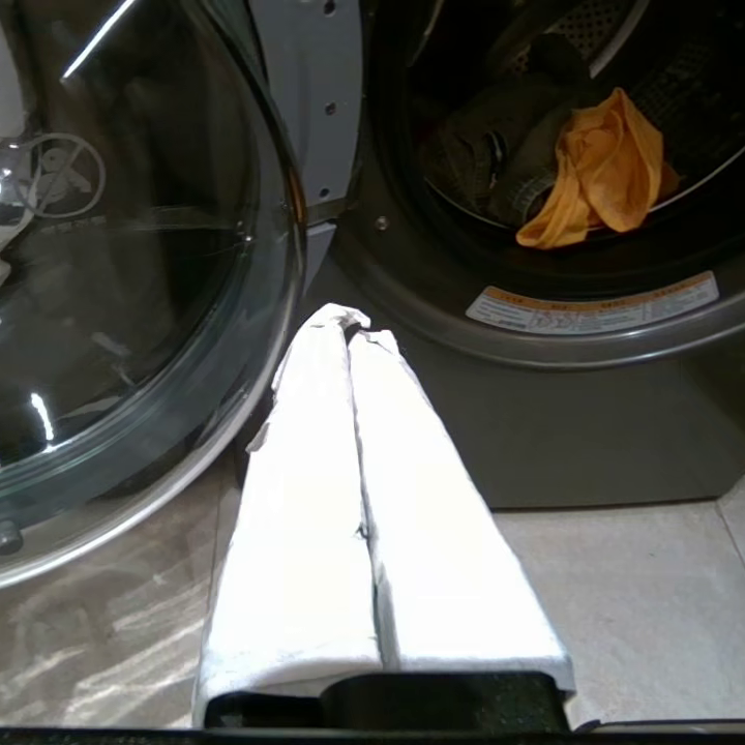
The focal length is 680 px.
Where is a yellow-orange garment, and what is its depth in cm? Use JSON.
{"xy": [612, 179], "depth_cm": 67.9}
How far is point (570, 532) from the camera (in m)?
0.89
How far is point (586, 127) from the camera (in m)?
0.68
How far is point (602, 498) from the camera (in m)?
0.88
